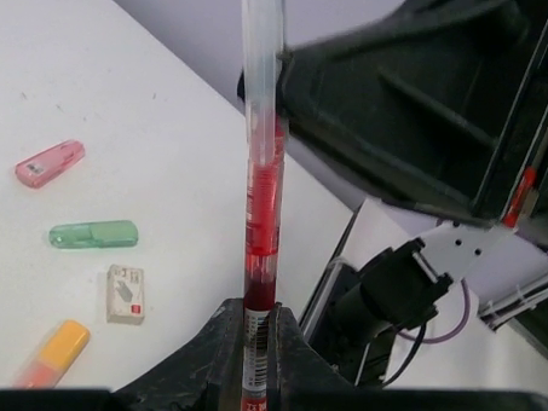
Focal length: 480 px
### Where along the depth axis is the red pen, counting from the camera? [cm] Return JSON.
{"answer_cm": 12.4}

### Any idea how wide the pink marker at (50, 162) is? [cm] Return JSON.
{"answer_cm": 3.0}

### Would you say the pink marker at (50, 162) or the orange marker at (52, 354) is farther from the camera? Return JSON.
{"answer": "pink marker"}

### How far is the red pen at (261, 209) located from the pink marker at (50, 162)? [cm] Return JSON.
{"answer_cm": 42.1}

